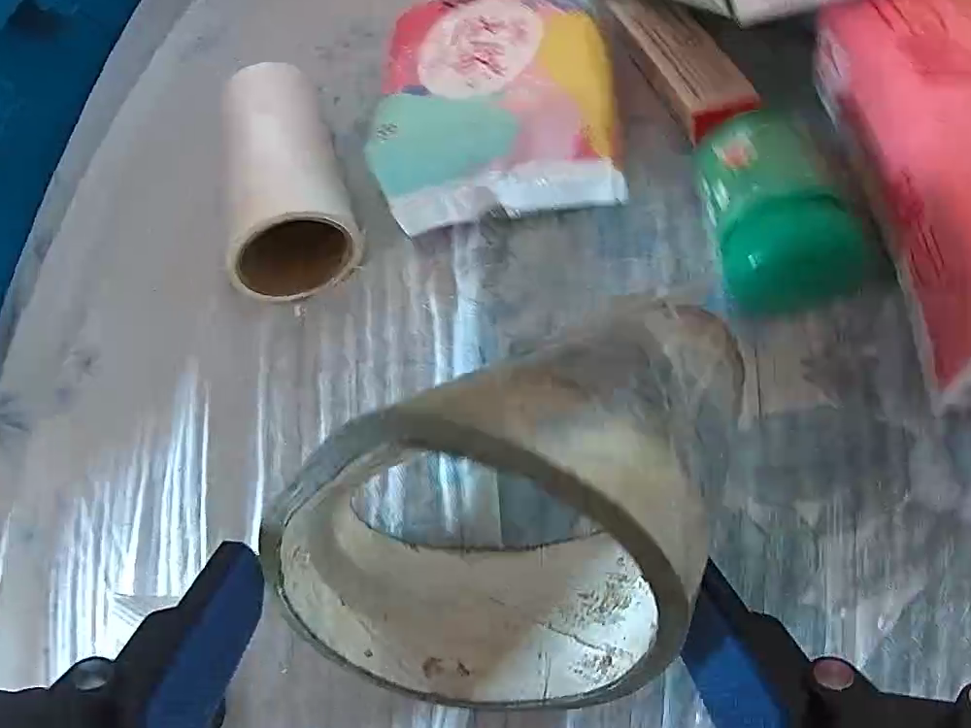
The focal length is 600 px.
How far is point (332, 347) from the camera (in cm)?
21.7
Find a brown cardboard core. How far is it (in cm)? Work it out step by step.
Pixel: (288, 259)
Opposite edges: (237, 268), (351, 248)
Apparent size = √((351 − 237)² + (268 − 248)²) = 116 px
Physical size ≈ 4.5 cm
Distance = focal length × physical size ÷ apparent size = 600 × 4.5 ÷ 116 = 23.3 cm
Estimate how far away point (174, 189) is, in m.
0.29
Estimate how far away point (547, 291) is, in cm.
19.7
